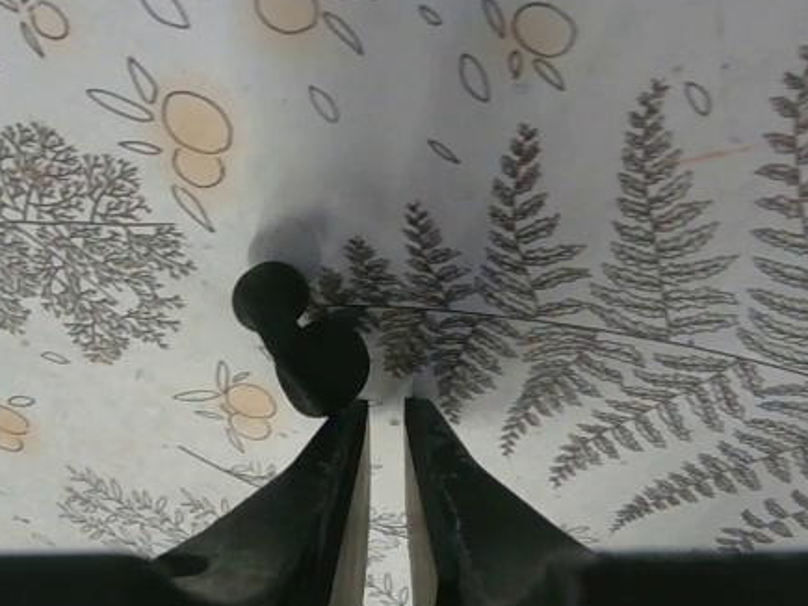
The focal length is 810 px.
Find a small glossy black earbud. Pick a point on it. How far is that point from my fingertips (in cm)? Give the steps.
Where the fingertips would meet: at (385, 415), depth ≈ 14.9 cm
Small glossy black earbud: at (320, 354), depth ≈ 13.7 cm
Ahead = object depth - fingertip depth = 13.7 - 14.9 = -1.2 cm
Right of the fingertips ≈ -1.1 cm
Down from the fingertips ≈ -1.2 cm
Straight-line distance = √(ahead² + right² + down²) = √((-1.2)² + (-1.1)² + (-1.2)²) = 2.0 cm
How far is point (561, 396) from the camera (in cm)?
14.4
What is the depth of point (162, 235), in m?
0.14
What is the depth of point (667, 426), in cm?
14.4
